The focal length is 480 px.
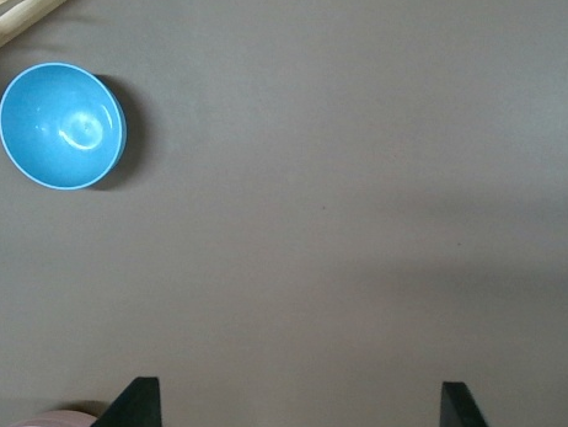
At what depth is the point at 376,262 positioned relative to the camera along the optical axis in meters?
0.582

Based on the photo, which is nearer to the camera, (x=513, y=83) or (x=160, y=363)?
(x=513, y=83)

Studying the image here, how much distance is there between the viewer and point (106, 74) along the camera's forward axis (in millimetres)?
580

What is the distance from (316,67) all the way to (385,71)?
8.0 centimetres

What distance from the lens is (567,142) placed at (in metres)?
0.541

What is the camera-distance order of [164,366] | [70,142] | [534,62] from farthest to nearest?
[164,366], [70,142], [534,62]

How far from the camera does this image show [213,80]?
1.868 ft

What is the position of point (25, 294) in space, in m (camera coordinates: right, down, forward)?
(-0.325, 0.103, 0.629)

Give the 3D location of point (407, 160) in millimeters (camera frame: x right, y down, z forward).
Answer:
(148, -63, 561)

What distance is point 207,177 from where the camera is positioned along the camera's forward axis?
586 mm

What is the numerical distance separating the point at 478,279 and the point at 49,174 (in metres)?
0.525

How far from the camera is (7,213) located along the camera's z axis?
0.616m

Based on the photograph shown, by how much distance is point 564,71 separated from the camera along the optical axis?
0.530 m

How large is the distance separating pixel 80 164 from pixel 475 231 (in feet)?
1.567

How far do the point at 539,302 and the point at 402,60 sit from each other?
34.3cm

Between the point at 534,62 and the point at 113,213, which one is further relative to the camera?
the point at 113,213

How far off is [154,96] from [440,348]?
0.469 meters

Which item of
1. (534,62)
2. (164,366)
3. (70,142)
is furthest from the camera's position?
(164,366)

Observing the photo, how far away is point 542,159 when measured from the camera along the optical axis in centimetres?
54.6

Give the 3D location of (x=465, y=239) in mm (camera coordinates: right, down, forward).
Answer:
(223, 32, 568)

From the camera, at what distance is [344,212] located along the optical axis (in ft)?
1.892

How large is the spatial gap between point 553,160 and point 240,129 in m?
0.378

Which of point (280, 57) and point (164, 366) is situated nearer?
point (280, 57)
